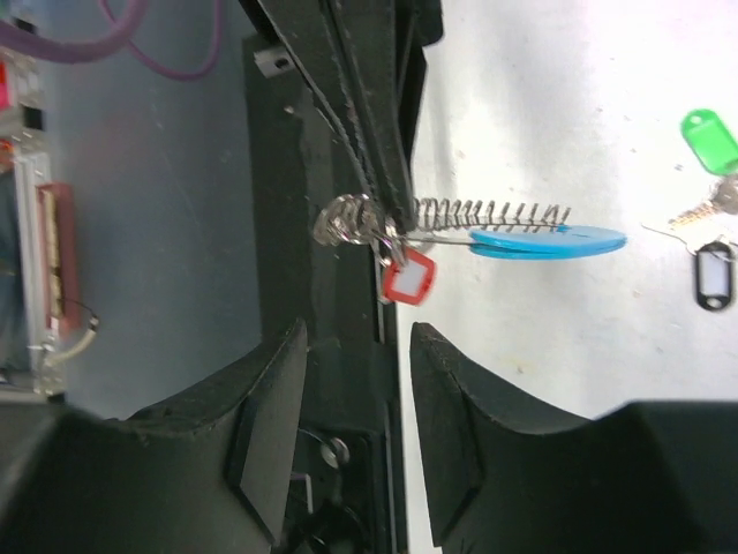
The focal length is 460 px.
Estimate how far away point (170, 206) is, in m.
0.544
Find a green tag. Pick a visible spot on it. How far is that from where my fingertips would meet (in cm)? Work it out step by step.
Where the fingertips would meet: at (357, 332), depth ≈ 14.9 cm
Green tag: at (706, 133), depth ≈ 30.9 cm
Forward = object depth − fingertip depth = 30.9 − 14.9 = 16.0 cm
Right of the fingertips ≈ 23.7 cm
Down from the fingertips ≈ -11.7 cm
Straight-line distance = √(forward² + right² + down²) = √(16.0² + 23.7² + (-11.7)²) = 30.9 cm
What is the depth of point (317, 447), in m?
0.452
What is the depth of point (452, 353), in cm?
11.2
